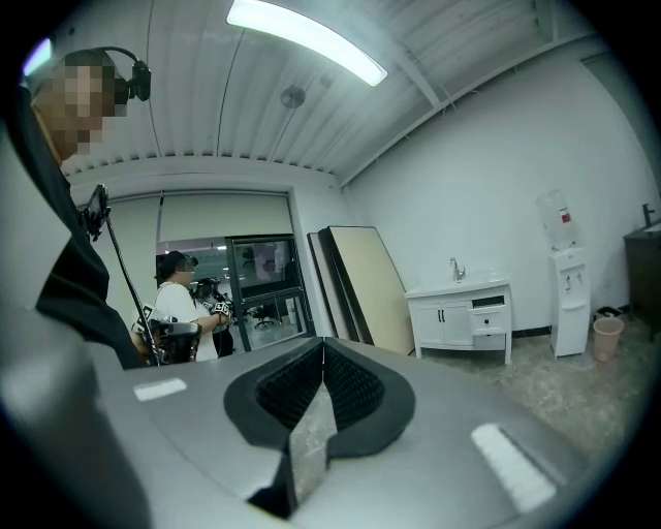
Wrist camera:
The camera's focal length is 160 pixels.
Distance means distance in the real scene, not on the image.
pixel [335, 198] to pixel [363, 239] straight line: 104 cm
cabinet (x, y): [460, 315]
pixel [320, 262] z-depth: 204 cm
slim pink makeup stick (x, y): not in view
